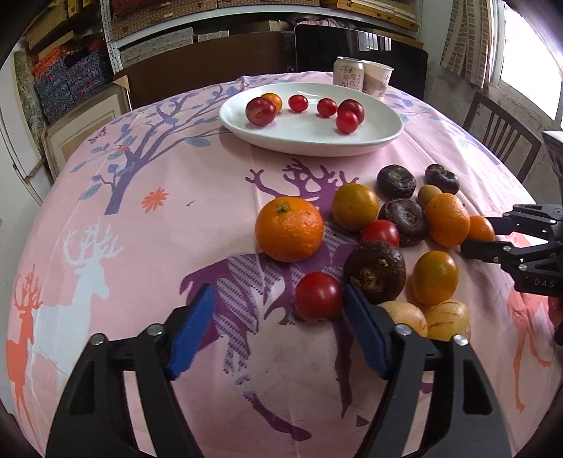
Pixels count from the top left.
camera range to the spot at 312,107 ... 313 millimeters
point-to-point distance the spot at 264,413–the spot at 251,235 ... 126 millimeters
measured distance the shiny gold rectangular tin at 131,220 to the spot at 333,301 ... No shiny gold rectangular tin visible
